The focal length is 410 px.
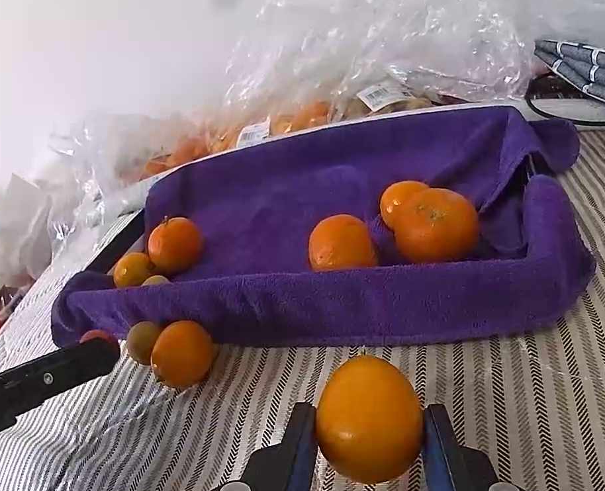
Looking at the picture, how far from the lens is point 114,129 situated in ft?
1.520

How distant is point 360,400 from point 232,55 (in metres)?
0.522

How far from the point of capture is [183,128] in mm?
568

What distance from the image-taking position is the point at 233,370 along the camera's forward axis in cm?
20.0

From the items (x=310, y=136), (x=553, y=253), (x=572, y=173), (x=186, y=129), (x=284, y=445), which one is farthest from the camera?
(x=186, y=129)

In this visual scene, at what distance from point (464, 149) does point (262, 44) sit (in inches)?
13.12

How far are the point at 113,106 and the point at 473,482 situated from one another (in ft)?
2.290

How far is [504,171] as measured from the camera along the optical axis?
8.59 inches

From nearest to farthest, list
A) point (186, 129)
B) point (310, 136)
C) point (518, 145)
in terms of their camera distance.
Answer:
point (518, 145)
point (310, 136)
point (186, 129)

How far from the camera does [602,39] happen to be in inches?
10.19

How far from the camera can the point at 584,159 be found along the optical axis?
0.252m

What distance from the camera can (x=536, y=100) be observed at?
301 mm

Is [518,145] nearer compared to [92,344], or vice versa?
[92,344]

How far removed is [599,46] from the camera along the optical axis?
0.873 feet

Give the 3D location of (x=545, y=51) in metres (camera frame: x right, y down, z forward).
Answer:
(0.219, -0.199, 0.310)

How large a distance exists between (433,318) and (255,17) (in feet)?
1.572

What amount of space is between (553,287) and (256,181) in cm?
29.5

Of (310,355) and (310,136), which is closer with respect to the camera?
(310,355)

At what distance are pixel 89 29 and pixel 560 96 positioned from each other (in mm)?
657

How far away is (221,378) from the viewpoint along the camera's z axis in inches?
7.73

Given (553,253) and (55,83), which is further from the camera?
(55,83)

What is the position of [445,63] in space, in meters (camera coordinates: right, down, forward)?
(0.130, -0.182, 0.352)

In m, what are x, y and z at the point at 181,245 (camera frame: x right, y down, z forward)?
(-0.088, -0.002, 0.288)
